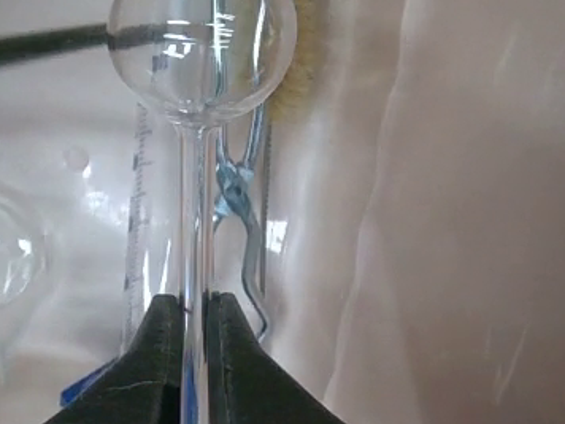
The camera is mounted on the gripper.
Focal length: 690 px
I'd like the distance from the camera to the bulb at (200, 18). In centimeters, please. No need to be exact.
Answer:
13
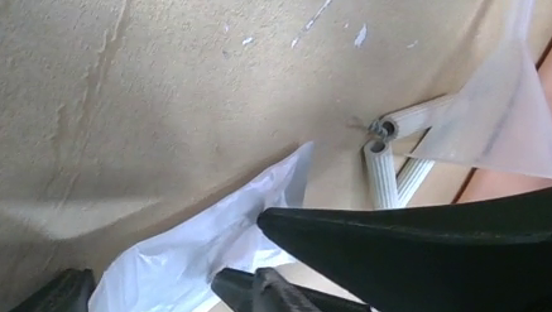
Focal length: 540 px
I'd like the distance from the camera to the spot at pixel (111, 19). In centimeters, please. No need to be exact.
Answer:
11
